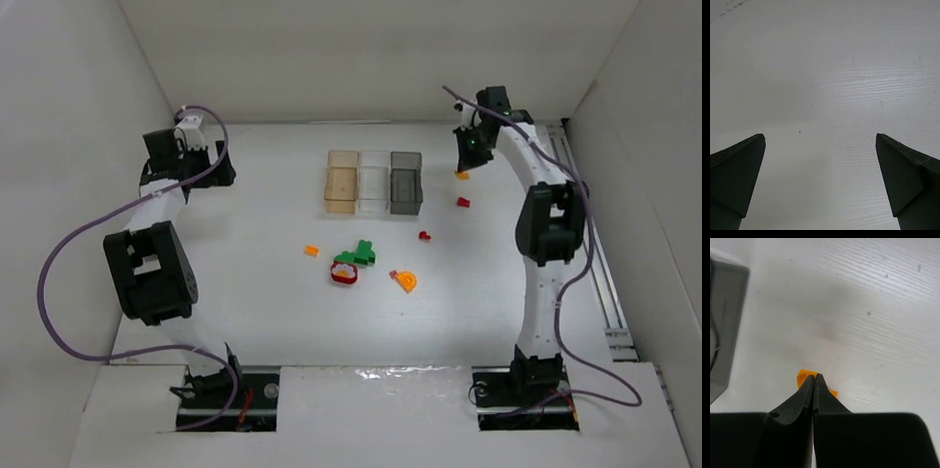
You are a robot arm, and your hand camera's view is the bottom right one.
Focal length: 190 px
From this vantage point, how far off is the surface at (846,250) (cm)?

Around 18.1 cm.

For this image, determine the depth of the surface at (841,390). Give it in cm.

Looks like 23.2 cm.

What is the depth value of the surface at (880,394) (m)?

Around 0.229 m.

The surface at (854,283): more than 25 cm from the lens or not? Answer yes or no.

No.

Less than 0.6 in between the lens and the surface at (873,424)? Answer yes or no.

No.

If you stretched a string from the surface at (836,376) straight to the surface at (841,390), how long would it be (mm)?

Close to 20 mm.

